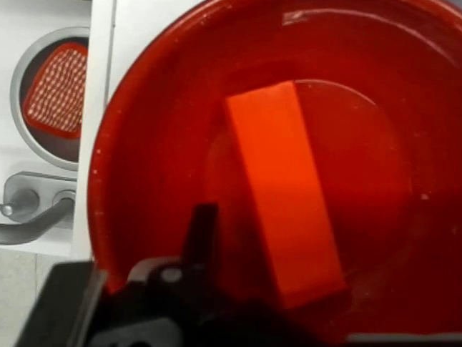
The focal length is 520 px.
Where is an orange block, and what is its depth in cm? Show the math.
Pixel: (285, 195)
Opposite edges: (259, 89), (315, 300)
Size in pixels = sqrt((315 - 259)^2 + (300 - 89)^2) = 218 px
Actual size: about 9.0 cm
Depth = focal length * actual size / size in pixels = 520 * 9.0 / 218 = 21.5 cm
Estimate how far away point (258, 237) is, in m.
0.226
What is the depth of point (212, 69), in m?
0.201
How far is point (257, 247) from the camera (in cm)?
22.8
